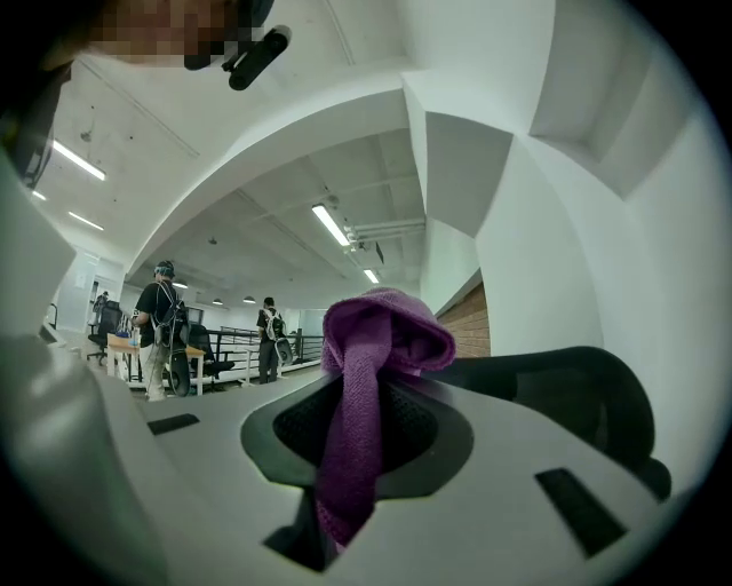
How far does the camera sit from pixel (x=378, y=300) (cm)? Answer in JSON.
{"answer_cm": 9.4}
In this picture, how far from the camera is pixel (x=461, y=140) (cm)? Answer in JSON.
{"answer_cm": 29.7}
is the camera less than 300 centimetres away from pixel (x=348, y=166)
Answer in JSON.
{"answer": true}
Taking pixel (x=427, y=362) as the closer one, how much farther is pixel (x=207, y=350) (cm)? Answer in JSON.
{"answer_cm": 213.8}
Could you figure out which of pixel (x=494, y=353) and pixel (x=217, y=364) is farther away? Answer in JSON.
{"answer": "pixel (x=217, y=364)"}
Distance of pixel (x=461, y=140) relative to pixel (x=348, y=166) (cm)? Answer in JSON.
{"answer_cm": 217.9}
